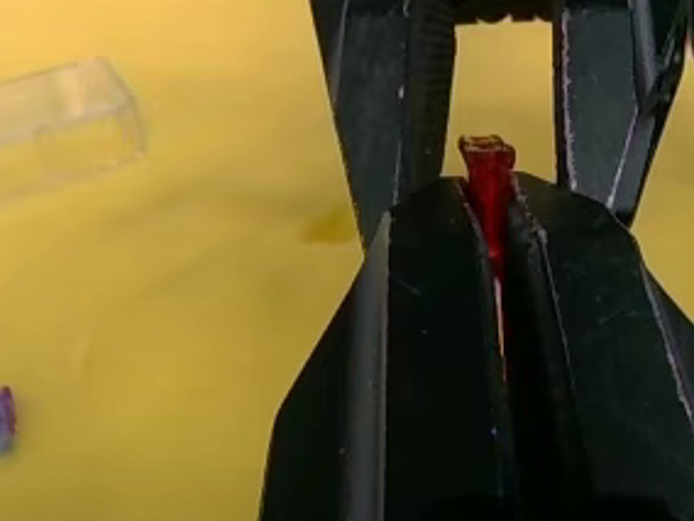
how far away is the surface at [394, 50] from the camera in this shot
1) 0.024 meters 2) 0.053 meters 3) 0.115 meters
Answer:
3
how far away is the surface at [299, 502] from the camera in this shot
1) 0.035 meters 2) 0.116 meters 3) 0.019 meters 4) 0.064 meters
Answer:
4
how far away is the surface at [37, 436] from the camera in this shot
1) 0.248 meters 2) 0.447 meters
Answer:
1
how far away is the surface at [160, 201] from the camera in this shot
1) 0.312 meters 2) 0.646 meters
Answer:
1
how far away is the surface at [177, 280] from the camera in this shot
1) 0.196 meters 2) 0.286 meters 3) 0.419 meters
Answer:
2
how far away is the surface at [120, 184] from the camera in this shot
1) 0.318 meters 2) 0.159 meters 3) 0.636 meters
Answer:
1
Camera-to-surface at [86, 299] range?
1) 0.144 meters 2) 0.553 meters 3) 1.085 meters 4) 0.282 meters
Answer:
4
